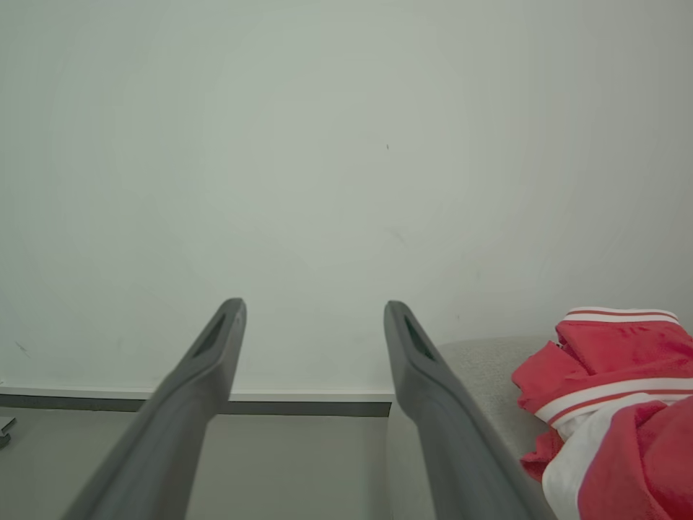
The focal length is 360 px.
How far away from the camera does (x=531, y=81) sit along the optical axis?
610mm

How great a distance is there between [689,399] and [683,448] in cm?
4.7

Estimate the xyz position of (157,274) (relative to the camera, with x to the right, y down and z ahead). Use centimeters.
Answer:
(-40.1, 3.0, 71.1)

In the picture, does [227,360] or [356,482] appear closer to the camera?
[227,360]

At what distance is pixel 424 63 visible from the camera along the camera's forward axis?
1.983 ft

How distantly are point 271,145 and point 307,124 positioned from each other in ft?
0.243

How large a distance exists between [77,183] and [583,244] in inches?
38.56

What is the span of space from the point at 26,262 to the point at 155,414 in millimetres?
923

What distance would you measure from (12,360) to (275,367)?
66.9cm

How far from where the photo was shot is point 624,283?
70.6cm

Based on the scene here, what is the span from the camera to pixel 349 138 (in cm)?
63.8

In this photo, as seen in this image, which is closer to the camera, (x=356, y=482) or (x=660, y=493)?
(x=660, y=493)

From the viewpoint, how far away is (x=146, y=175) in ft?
2.151

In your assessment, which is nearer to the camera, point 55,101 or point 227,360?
point 227,360

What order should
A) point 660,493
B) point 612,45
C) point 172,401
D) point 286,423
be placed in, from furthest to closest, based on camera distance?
point 286,423, point 612,45, point 660,493, point 172,401

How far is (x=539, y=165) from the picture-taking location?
64.7 centimetres

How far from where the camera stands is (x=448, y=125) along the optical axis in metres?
0.631

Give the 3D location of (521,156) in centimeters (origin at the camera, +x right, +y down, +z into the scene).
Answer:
(29.9, -17.8, 64.4)

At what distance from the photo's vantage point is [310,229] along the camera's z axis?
684 mm

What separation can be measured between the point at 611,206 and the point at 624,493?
61.2 centimetres

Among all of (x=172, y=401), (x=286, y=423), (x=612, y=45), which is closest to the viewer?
(x=172, y=401)

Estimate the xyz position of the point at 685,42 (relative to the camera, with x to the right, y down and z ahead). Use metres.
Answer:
(0.535, -0.345, 0.584)

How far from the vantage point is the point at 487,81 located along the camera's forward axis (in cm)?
61.2
